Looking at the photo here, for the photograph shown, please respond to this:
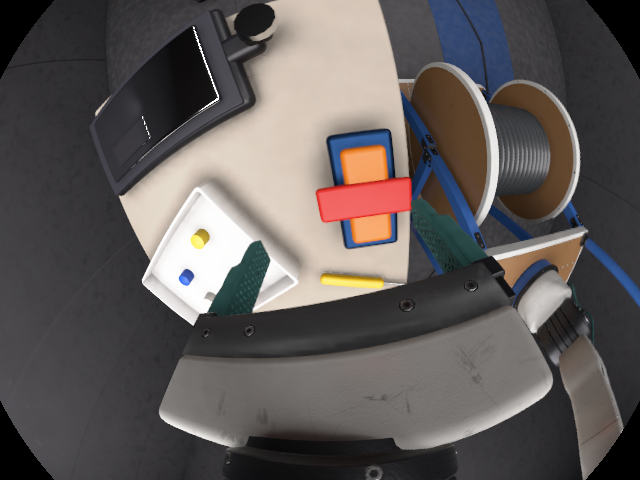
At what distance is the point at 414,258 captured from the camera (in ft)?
4.484

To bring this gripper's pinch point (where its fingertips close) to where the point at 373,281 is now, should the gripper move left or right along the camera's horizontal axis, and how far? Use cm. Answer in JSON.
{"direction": "right", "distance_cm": 9.4}

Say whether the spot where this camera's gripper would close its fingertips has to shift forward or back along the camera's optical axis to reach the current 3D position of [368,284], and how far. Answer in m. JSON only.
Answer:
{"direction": "forward", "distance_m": 0.260}

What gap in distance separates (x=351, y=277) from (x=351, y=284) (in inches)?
0.55

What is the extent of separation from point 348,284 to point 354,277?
0.059 feet

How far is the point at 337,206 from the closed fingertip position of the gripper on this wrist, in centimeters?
13.6

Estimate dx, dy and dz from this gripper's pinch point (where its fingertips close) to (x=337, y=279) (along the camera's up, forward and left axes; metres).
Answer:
(-0.082, 0.258, -0.022)

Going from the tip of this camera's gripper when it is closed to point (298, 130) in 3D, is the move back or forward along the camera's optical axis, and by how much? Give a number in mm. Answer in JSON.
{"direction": "forward", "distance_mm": 139}

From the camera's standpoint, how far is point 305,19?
19.5 cm

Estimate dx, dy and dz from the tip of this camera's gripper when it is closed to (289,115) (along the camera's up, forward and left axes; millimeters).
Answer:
(178, 127, 56)

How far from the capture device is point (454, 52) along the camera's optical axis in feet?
2.224

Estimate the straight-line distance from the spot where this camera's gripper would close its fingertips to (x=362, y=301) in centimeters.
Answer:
9.3

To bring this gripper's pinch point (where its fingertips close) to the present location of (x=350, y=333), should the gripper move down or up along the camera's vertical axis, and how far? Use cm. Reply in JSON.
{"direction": "down", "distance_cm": 3.1}

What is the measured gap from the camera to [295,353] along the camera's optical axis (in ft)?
0.175

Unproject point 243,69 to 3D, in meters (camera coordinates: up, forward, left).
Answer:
(0.241, 0.225, 0.108)

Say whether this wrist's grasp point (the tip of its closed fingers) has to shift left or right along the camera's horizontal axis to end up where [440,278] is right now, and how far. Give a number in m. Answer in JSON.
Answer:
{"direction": "right", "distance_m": 0.026}

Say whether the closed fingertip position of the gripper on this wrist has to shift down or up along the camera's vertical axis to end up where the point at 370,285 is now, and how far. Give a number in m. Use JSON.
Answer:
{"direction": "down", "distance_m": 0.096}

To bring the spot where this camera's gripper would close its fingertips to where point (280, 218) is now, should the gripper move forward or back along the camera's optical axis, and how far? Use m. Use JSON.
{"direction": "forward", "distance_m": 0.216}

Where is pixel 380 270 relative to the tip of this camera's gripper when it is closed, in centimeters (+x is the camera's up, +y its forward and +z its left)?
(-6.7, 26.6, -11.0)

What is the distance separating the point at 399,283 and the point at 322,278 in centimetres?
16.1
